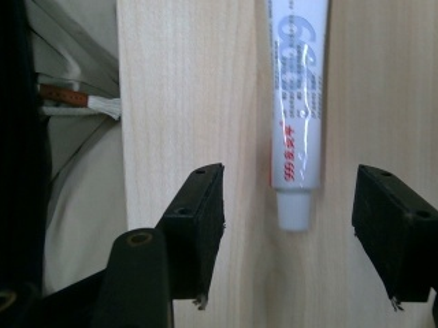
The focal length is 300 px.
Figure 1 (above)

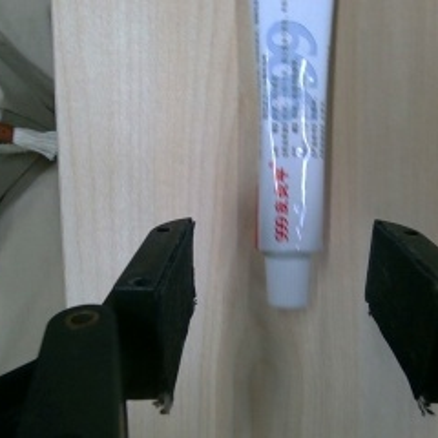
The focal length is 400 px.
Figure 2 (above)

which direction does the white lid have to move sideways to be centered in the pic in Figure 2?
left

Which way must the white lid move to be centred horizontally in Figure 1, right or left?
left

